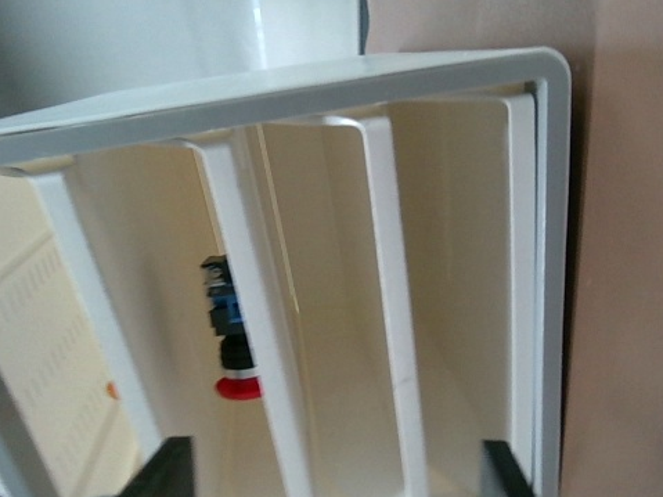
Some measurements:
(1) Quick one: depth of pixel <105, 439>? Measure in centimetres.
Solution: Roughly 35.8 centimetres from the viewpoint.
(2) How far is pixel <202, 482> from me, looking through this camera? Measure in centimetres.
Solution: Depth: 32.2 centimetres.
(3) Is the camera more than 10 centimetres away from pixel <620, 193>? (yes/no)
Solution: yes
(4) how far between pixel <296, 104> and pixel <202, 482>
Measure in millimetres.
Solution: Looks like 232 millimetres.
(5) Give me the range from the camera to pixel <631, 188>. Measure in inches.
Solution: That's 8.2 inches.
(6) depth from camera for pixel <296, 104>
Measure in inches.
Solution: Maybe 8.7 inches.
